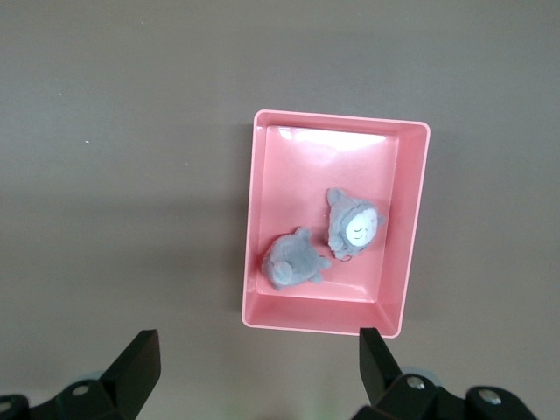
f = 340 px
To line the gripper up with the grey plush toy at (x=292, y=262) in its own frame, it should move 31mm to the right and 62mm down.
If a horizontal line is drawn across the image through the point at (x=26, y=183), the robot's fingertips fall below it.
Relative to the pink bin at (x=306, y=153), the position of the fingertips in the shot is lower.
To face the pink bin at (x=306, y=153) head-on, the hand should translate 55mm to the right and 108mm up.
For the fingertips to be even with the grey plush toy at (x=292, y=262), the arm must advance 357mm.
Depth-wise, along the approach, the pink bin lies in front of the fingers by 413mm.
